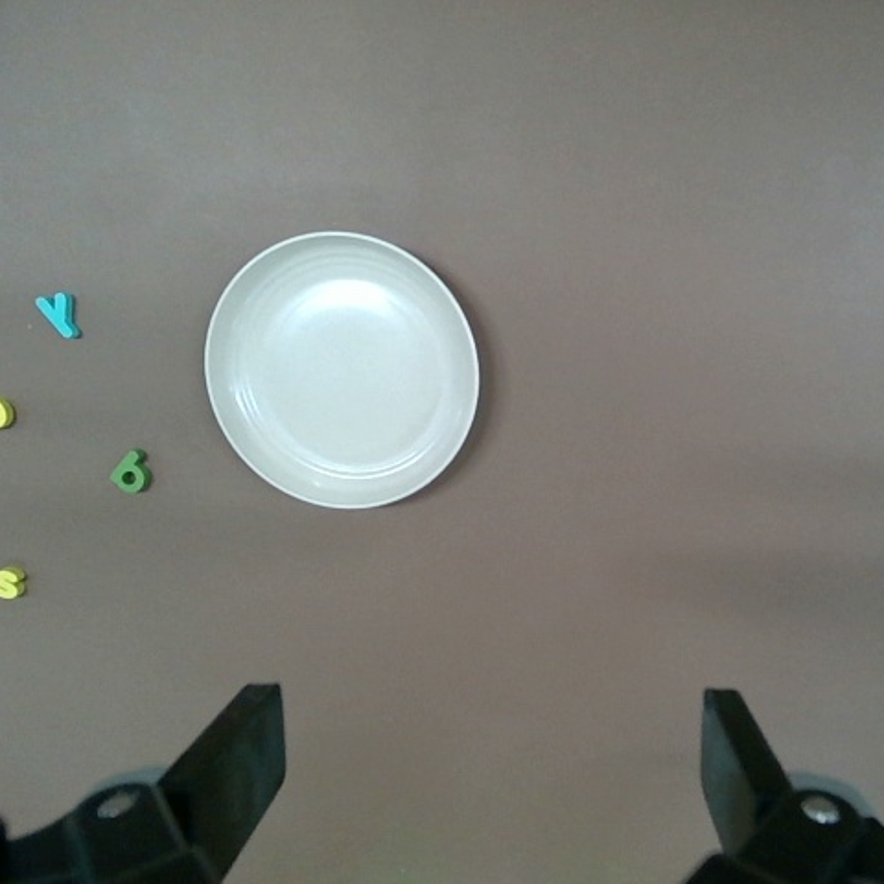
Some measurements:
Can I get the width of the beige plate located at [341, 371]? 19.9 cm
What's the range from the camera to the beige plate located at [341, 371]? 52.7 cm
